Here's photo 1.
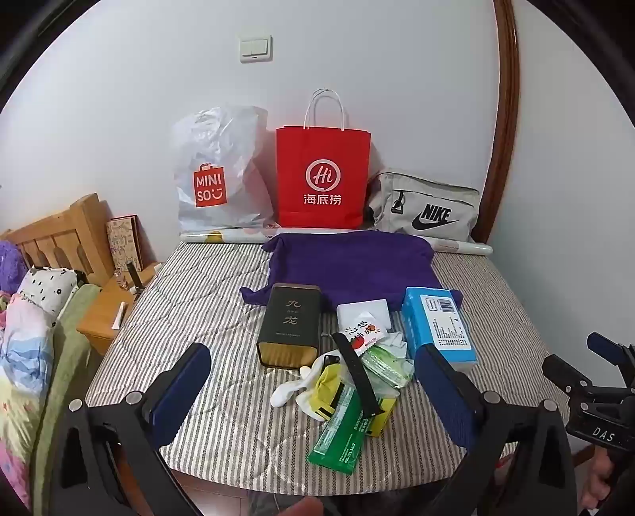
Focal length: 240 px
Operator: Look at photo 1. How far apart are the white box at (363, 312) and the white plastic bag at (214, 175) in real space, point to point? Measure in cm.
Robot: About 44.1 centimeters
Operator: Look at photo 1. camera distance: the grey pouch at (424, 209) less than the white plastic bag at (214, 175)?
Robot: No
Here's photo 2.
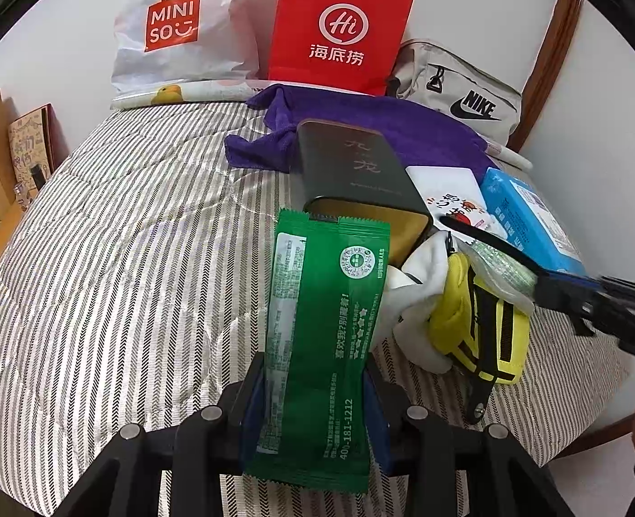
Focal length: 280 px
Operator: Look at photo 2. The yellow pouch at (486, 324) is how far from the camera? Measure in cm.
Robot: About 16.0 centimeters
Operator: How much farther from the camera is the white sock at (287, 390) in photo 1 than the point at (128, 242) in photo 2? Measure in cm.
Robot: 9.5 centimeters
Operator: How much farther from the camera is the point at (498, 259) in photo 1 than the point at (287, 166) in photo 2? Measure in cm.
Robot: 43.1 centimeters
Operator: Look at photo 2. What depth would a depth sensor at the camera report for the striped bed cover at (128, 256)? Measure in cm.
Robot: About 16.6 centimeters
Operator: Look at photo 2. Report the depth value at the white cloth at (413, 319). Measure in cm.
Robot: About 13.9 centimeters
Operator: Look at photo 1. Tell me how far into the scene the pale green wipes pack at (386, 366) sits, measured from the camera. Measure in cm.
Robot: About 29.6 centimeters
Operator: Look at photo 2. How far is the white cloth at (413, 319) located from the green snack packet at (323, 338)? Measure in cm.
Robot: About 5.9 centimeters
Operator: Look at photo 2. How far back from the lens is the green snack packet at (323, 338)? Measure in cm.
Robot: About 10.5 centimeters
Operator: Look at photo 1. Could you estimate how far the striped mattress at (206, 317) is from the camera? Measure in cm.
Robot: About 40.2 centimeters
